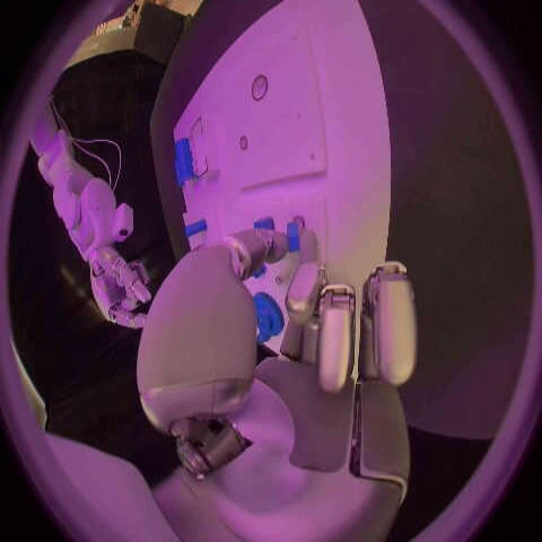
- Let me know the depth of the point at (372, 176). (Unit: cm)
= 8.8
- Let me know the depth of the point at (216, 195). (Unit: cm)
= 21.5
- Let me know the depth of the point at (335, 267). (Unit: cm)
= 13.3
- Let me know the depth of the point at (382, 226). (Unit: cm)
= 9.5
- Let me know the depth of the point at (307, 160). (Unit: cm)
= 11.1
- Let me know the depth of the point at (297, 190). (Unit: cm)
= 13.1
